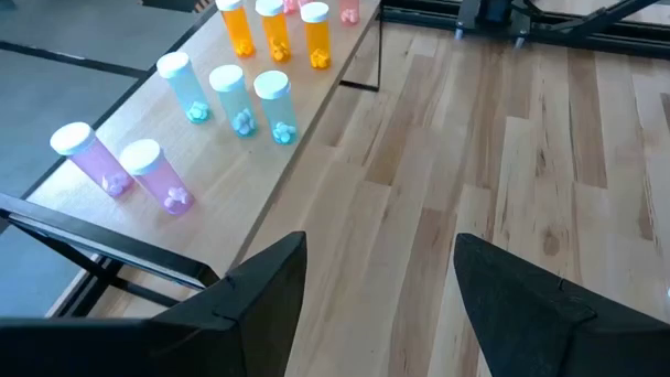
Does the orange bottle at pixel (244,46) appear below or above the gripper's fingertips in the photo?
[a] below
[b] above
[b] above
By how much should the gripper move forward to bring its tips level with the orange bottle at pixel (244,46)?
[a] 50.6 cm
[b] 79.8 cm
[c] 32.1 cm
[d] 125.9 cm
[c] 32.1 cm
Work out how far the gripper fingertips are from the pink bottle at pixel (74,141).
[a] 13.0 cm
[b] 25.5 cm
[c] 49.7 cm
[b] 25.5 cm
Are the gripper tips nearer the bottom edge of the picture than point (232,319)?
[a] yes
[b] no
[b] no
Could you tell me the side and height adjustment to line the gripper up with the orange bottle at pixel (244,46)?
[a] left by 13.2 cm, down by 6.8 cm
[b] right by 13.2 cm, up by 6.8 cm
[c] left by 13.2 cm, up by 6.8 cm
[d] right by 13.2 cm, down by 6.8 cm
[c] left by 13.2 cm, up by 6.8 cm
